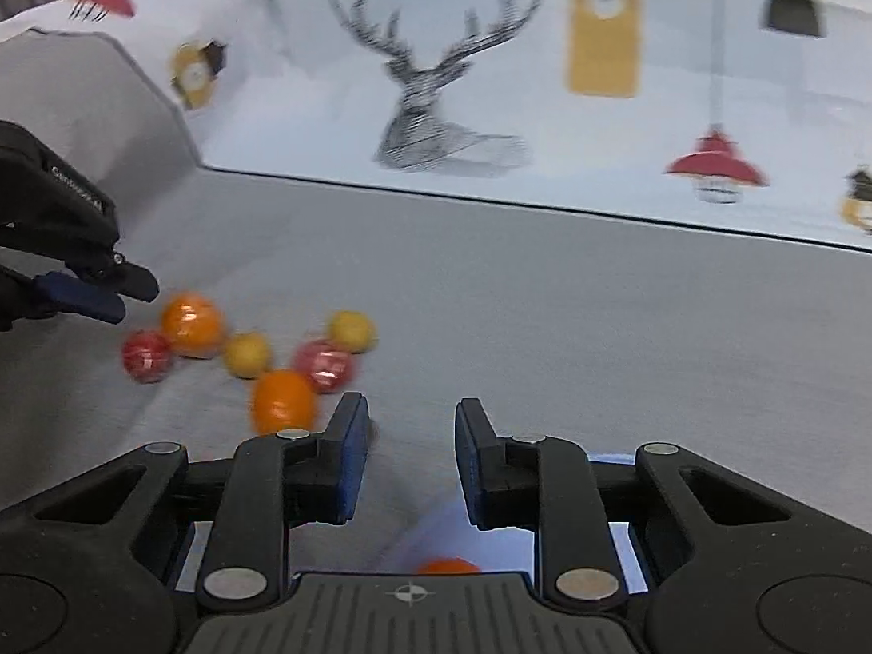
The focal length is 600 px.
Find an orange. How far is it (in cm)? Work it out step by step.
Position in the image: (282, 400)
Endpoints: (251, 404), (316, 397)
Apparent size = √((316 - 251)² + (404 - 397)²) = 65 px
Actual size ≈ 3.4 cm
Depth = focal length · actual size / apparent size = 600 · 3.4 / 65 = 31.4 cm
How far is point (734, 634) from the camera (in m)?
0.045
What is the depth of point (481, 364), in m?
0.332
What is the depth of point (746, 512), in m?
0.071
